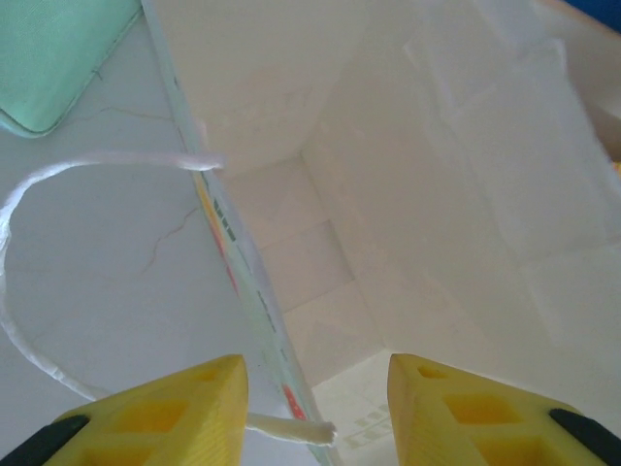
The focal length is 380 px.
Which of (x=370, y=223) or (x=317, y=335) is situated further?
(x=317, y=335)

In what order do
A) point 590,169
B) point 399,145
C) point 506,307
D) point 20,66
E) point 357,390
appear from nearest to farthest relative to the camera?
point 590,169 → point 506,307 → point 399,145 → point 20,66 → point 357,390

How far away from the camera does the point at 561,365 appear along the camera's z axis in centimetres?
16.7

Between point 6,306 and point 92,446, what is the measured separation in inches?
12.73

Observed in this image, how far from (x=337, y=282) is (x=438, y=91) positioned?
0.226 meters

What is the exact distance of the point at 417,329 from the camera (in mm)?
290

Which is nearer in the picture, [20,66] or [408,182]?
[408,182]

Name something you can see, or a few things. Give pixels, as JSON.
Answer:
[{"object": "bag wall", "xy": [257, 311]}]

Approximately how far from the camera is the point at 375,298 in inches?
13.68

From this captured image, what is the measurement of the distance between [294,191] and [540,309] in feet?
0.820

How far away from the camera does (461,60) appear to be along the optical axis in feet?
0.516

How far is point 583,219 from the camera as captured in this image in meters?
0.136

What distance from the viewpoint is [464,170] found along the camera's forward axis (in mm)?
182

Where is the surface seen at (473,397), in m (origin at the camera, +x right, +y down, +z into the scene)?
(0.030, 0.031, 0.070)

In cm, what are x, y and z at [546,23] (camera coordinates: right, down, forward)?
(21.8, -19.3, 34.9)

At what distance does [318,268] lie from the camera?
367mm

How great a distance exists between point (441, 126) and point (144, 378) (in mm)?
296

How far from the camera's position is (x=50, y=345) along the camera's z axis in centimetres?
30.4
